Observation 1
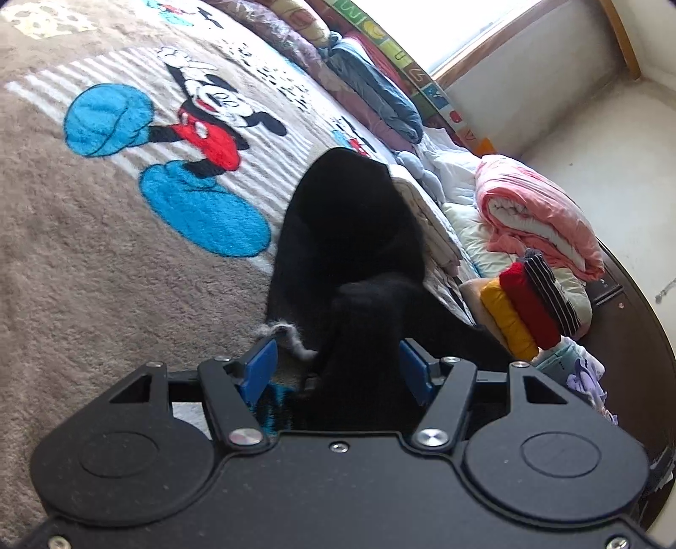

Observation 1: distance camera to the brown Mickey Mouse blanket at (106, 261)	13 centimeters
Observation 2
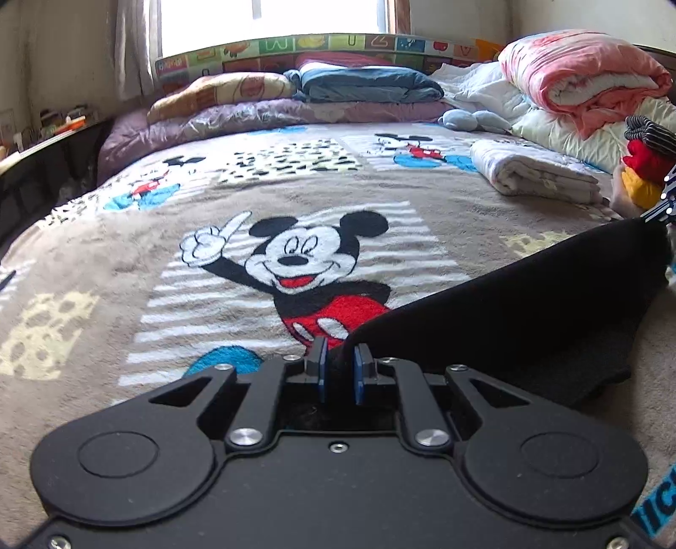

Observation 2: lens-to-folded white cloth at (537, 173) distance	40 centimeters
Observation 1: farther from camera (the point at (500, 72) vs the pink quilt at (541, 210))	The point at (500, 72)
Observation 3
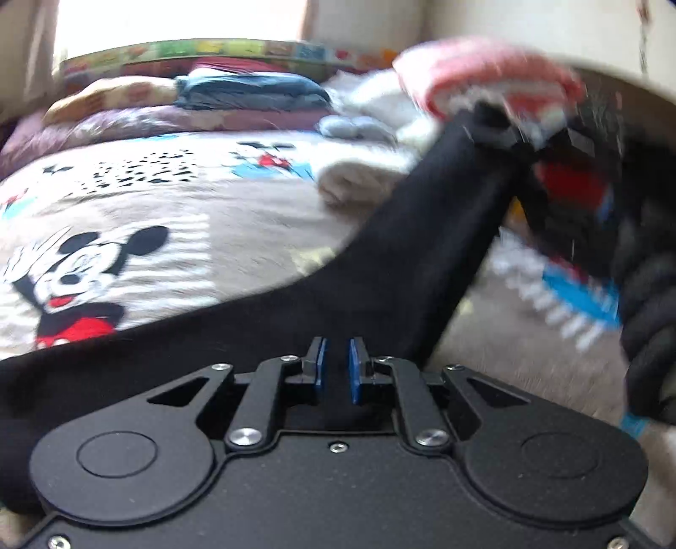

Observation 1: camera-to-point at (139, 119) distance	21 centimeters
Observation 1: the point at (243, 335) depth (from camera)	18 centimeters
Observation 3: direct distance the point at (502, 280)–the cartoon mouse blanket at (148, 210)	44 centimeters
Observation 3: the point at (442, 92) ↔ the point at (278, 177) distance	57 centimeters
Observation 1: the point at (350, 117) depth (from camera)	100 centimeters
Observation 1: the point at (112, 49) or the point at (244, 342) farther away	The point at (112, 49)
